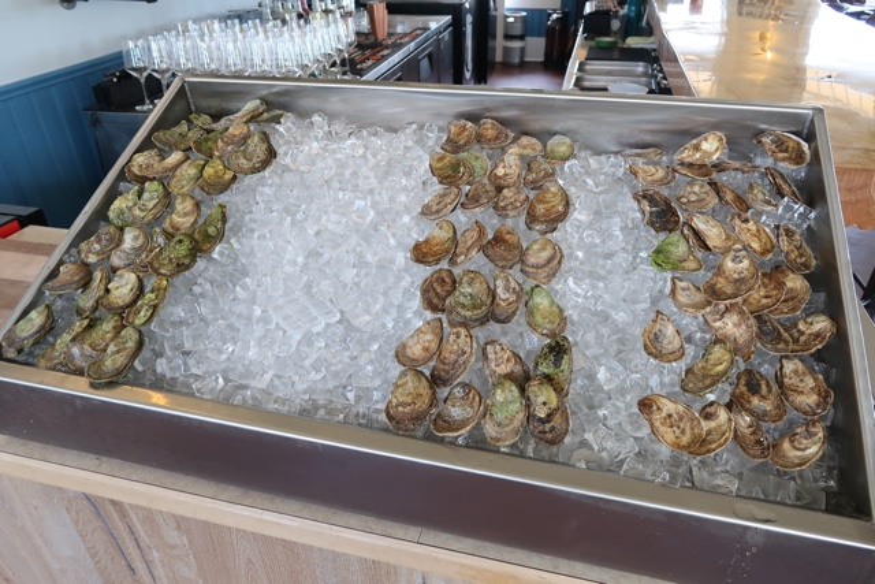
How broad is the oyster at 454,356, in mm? That'd be about 44mm.
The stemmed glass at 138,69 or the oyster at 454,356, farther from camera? That's the stemmed glass.
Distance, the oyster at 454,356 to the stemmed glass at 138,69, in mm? I get 1602mm.
